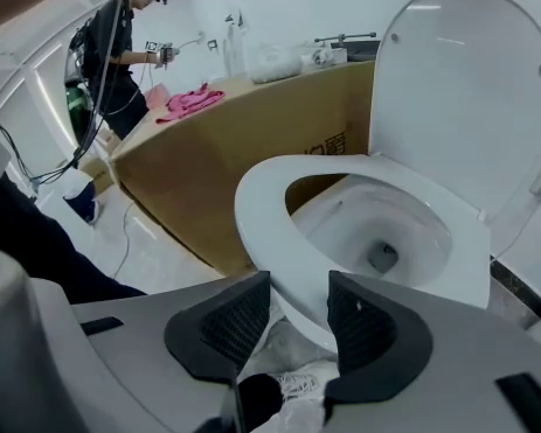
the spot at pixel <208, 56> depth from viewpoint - 186.2cm.
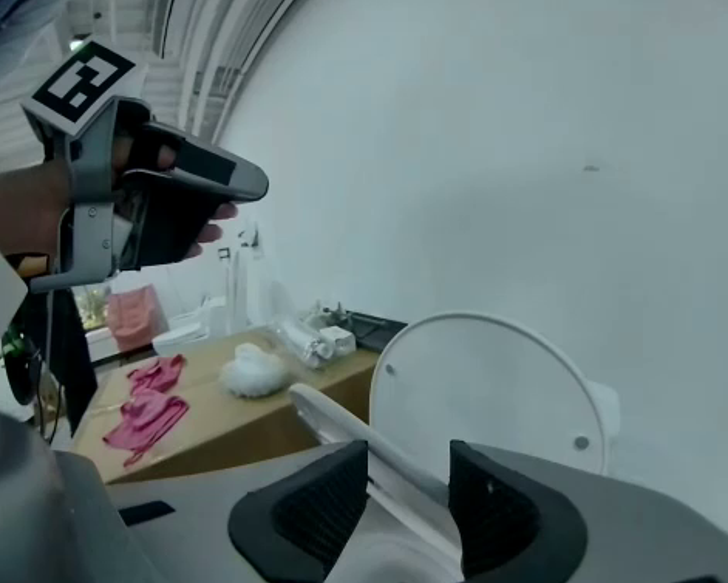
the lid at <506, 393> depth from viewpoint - 20.2cm.
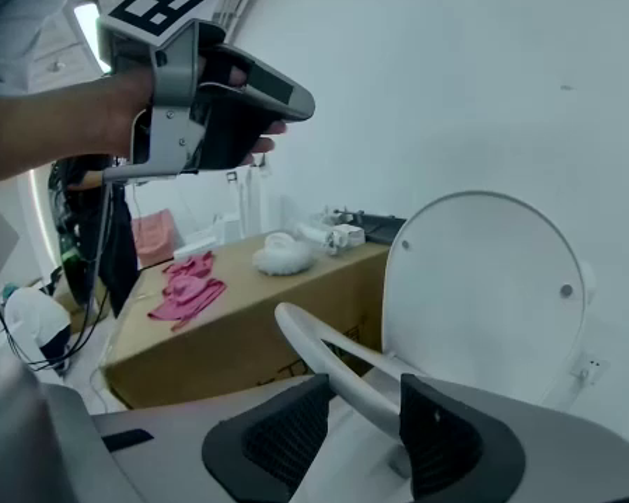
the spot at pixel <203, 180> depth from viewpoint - 288.0cm.
